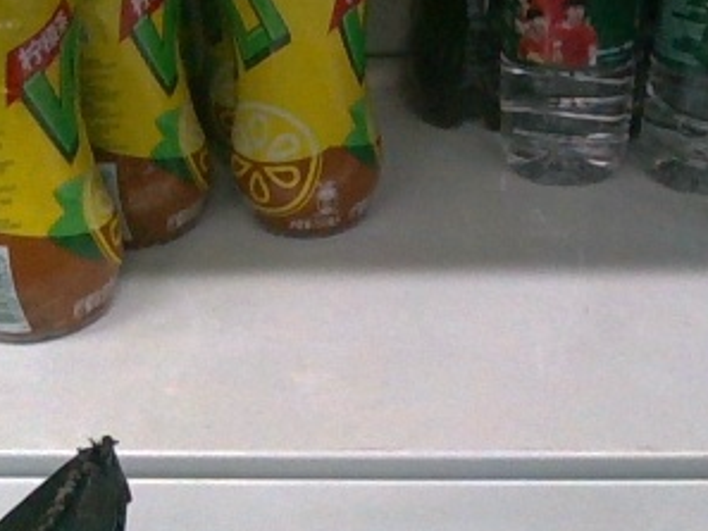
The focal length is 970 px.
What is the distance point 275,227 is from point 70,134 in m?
0.114

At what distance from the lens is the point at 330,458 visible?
1.019 feet

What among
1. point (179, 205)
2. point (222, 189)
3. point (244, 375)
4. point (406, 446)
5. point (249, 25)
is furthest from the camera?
point (222, 189)

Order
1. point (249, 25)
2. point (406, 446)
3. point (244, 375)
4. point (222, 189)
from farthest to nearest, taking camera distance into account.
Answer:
point (222, 189), point (249, 25), point (244, 375), point (406, 446)

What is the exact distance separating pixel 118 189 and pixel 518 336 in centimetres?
17.9

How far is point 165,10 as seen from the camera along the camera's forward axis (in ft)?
1.281

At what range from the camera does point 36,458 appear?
0.318m

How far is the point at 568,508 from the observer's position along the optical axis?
303mm

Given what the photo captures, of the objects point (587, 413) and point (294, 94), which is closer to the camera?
point (587, 413)

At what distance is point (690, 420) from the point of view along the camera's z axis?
1.040 ft

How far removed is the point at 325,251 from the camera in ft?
1.397

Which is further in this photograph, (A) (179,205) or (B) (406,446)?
(A) (179,205)

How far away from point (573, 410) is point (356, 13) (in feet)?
0.600

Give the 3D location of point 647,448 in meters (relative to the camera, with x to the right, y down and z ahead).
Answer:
(0.096, 0.060, 0.306)

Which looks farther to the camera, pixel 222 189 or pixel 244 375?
pixel 222 189

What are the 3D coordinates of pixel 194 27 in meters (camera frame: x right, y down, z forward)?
(-0.070, -0.105, 0.426)

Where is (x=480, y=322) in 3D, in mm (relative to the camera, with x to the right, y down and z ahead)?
(49, 23, 373)

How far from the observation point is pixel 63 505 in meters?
0.087

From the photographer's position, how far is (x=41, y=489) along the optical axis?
0.091m

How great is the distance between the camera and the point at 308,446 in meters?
0.315

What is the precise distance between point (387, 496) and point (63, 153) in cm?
16.5

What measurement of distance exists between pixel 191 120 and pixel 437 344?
0.152 m

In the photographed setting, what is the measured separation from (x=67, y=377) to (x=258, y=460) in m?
0.085
